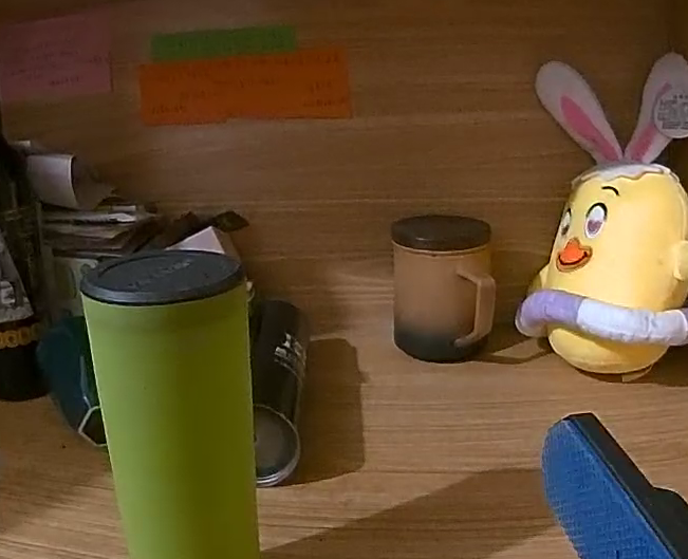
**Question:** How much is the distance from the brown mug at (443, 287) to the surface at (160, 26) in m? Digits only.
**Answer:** 0.373

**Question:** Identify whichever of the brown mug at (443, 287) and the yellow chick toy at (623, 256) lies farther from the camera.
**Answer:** brown mug

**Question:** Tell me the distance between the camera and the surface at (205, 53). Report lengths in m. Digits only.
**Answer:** 0.603

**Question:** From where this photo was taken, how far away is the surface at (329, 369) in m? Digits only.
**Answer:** 0.582

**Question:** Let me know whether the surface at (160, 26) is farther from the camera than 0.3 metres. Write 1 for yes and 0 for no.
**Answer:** 1

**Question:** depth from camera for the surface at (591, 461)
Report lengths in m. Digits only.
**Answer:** 0.097

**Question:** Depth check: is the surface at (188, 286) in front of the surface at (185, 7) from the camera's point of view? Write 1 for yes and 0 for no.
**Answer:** 1

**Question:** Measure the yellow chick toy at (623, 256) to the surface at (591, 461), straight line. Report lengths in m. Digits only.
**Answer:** 0.429

